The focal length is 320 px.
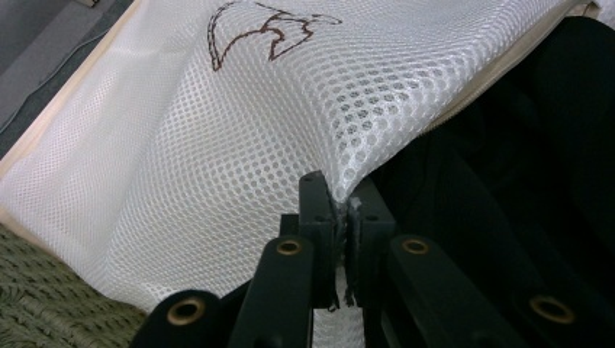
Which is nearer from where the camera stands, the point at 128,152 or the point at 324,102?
the point at 324,102

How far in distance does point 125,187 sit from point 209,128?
0.15 m

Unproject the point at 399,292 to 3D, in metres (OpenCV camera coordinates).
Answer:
(0.019, 0.024, 0.064)

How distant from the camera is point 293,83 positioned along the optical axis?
13.6 centimetres

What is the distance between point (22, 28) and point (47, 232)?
169.2cm

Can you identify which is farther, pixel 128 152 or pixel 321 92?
pixel 128 152

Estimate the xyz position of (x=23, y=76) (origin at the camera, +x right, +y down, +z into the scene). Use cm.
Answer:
(-119.3, -41.3, 131.4)

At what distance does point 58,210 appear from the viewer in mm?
291

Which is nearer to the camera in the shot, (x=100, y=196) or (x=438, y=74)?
(x=438, y=74)

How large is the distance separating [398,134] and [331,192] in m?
0.03

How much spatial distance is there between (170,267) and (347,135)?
0.536 ft

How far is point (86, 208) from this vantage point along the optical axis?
288 millimetres

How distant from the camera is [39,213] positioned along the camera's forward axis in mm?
293

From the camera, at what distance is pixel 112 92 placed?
0.33m

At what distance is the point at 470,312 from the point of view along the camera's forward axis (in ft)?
0.17

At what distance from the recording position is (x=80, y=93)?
0.33 metres

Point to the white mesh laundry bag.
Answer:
[240,137]

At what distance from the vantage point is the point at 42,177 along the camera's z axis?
305 mm
